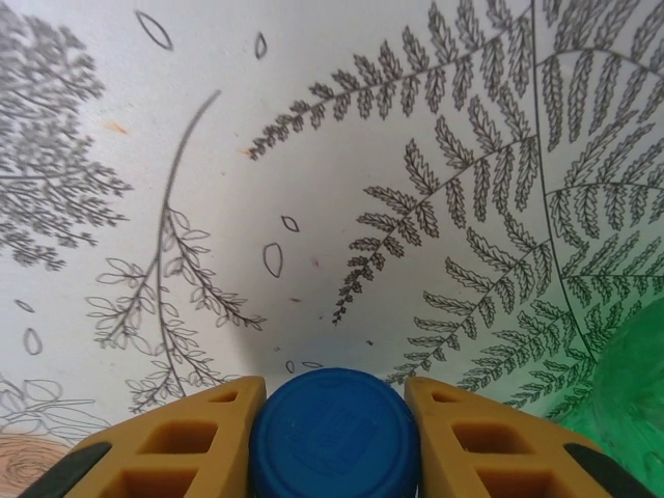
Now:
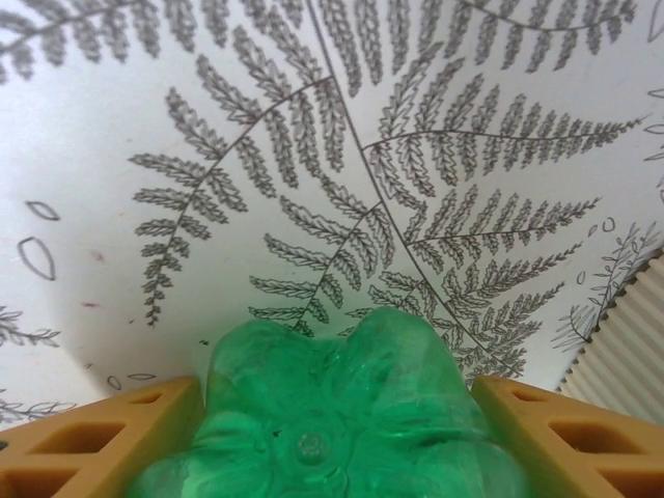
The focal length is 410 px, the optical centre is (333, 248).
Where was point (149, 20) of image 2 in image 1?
[412, 90]
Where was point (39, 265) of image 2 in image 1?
[272, 264]
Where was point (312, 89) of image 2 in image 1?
[519, 144]
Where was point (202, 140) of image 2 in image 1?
[422, 179]
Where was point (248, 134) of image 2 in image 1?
[458, 176]
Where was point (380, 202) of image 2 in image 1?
[549, 239]
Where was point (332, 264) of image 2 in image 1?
[494, 288]
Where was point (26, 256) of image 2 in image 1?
[266, 257]
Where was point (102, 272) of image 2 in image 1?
[313, 275]
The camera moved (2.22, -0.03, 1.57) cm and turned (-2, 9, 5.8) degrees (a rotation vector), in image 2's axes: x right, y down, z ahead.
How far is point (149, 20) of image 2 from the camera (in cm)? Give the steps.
Match in image 1: (412, 90)
Lens distortion: small
With the camera's turn undone = (412, 90) rotated by (2, -9, -5.8) degrees = (330, 72)
Disparity in x = 330 - 149 = 181 px
Pixels from centre = 330 - 333 = -3 px
Depth = (focal length * move right - pixels from centre * move ahead) / disparity = (410 * 2.22 - (-3) * 1.57) / 181 = (910.2 - (-4.71)) / 181 = 914.91 / 181 = 5.1 cm
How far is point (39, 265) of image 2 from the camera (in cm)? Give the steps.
Match in image 1: (272, 264)
Lens distortion: small
With the camera's turn undone = (272, 264) rotated by (2, -9, -5.8) degrees = (206, 260)
Disparity in x = 206 - 39 = 167 px
Pixels from centre = 206 - 333 = -127 px
Depth = (focal length * move right - pixels from centre * move ahead) / disparity = (410 * 2.22 - (-127) * 1.57) / 167 = (910.2 - (-199.39)) / 167 = 1109.59 / 167 = 6.6 cm
